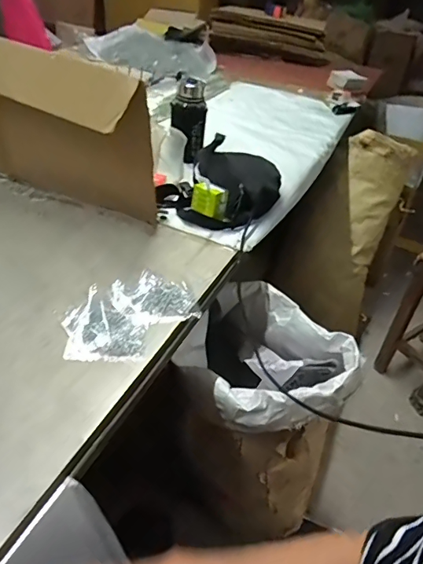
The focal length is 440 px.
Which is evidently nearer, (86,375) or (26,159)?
(86,375)

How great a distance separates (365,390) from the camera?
61.32 inches

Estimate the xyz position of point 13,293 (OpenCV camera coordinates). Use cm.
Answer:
(-28.6, 1.6, 63.6)

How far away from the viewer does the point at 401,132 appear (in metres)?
2.599

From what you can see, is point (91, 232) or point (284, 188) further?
point (284, 188)

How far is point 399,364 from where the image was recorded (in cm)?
161.3

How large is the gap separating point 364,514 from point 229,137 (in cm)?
113.1

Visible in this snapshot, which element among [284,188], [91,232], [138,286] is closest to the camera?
[138,286]

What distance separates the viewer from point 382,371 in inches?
64.09

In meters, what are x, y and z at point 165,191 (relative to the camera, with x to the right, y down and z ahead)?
(-0.093, -0.184, 0.890)

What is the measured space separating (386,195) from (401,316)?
1.510 ft

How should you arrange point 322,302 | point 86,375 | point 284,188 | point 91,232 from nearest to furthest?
point 86,375 → point 91,232 → point 284,188 → point 322,302

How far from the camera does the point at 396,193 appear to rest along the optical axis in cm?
163.7

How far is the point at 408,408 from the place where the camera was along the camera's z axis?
60.19 inches

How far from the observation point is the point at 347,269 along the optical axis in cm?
164.4

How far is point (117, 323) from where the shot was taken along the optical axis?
0.599 meters

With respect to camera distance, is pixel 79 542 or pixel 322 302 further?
pixel 322 302

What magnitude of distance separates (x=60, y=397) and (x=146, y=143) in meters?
0.408

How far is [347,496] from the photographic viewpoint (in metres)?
1.246

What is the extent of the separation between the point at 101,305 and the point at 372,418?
3.956 ft

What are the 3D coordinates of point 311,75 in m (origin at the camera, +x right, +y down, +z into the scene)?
(0.530, -1.092, 2.328)

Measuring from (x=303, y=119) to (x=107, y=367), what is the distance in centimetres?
124.5

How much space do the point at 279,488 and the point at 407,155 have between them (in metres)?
1.232
